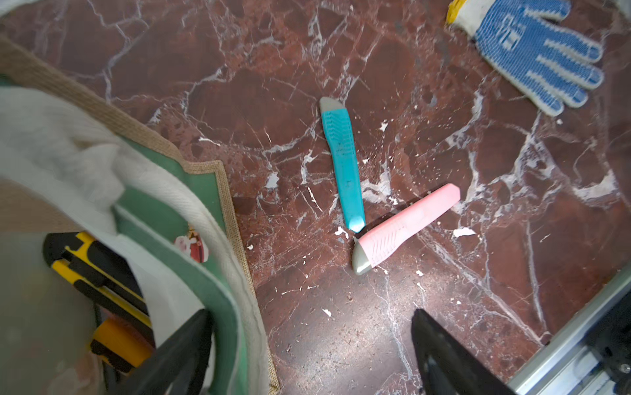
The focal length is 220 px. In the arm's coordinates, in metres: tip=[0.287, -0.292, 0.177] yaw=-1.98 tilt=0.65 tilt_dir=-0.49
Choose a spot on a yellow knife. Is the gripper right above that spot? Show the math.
Yellow knife: at (99, 270)
Spot straight below the gripper: (305, 268)
Gap right in the picture ≈ -0.193 m
Gap up in the picture ≈ 0.007 m
Picture right, in the arm's axes = (cos(yaw), sin(yaw)) = (cos(-1.98), sin(-1.98)) = (-0.398, -0.917)
Picture up, in the arm's axes = (-sin(yaw), cos(yaw)) = (0.917, -0.398)
Move = gap right · picture right + gap up · picture up = -0.193 · (-0.398, -0.917) + 0.007 · (0.917, -0.398) = (0.083, 0.174) m
Target = tip + move = (0.287, -0.292) + (0.083, 0.174) = (0.370, -0.118) m
Length of the move = √(0.083² + 0.174²) = 0.193 m
Lined up (within 0.02 m)? 0.193 ≥ 0.02, so no
